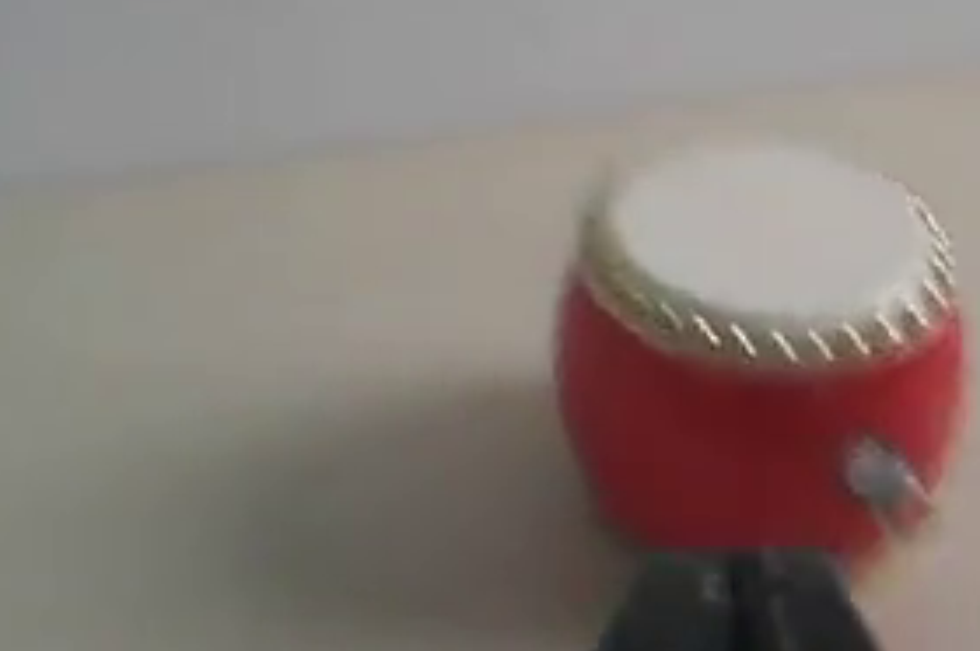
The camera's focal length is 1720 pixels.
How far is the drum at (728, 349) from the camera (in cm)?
53.8
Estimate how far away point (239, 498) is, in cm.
57.5
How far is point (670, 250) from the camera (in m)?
0.52
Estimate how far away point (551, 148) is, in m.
0.78
